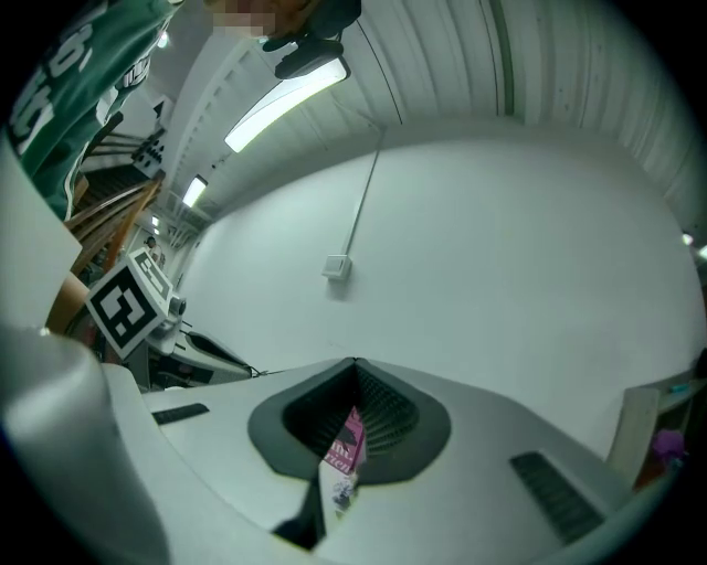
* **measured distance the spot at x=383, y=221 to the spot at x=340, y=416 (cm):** 63
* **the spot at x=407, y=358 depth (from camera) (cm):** 40
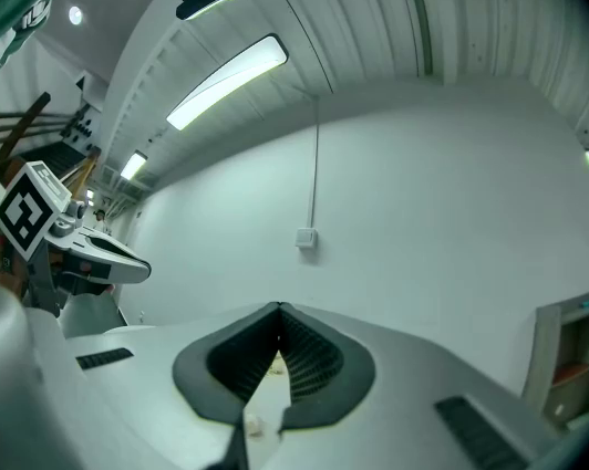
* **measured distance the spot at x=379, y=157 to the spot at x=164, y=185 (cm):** 293
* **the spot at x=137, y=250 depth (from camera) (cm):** 190
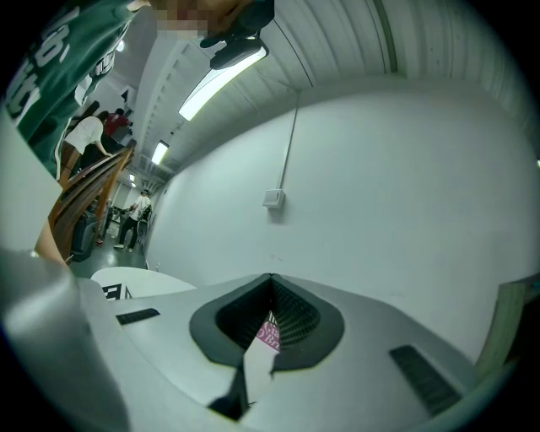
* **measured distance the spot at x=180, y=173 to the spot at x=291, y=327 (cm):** 311
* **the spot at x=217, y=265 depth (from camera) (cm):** 68
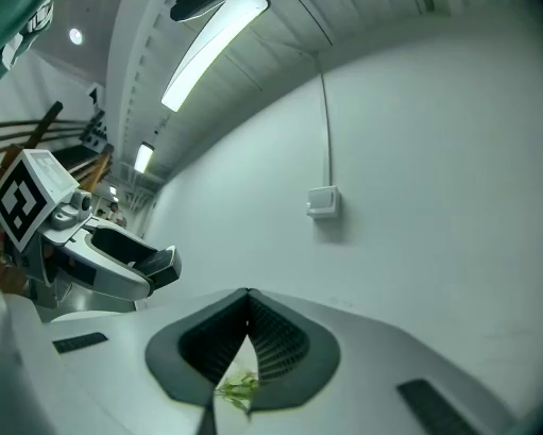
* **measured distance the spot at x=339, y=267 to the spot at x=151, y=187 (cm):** 435
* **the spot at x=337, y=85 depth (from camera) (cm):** 62
